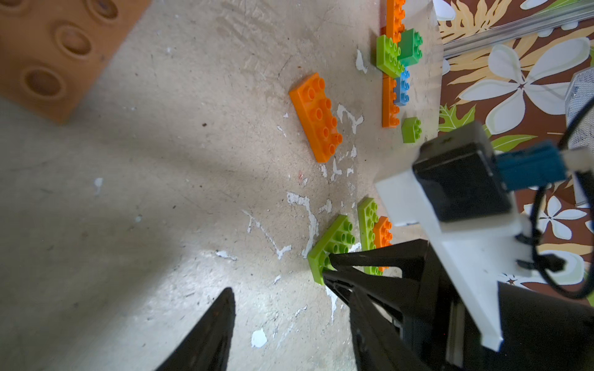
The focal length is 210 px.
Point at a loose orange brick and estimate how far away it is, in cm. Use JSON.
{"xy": [316, 117], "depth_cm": 16.3}
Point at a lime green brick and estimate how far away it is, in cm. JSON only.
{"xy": [334, 244], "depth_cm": 19.7}
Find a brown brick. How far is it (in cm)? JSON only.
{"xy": [48, 55], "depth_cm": 6.6}
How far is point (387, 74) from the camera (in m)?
0.289
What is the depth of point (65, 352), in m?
0.079
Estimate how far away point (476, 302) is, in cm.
9.4
